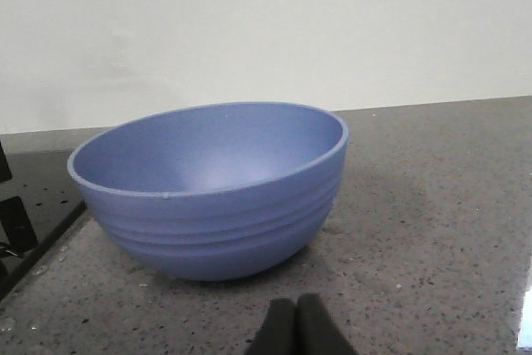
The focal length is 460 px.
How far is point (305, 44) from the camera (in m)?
0.541
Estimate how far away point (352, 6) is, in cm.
52.2
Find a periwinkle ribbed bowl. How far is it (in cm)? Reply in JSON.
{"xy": [211, 192], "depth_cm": 18.8}
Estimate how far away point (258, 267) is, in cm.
23.4
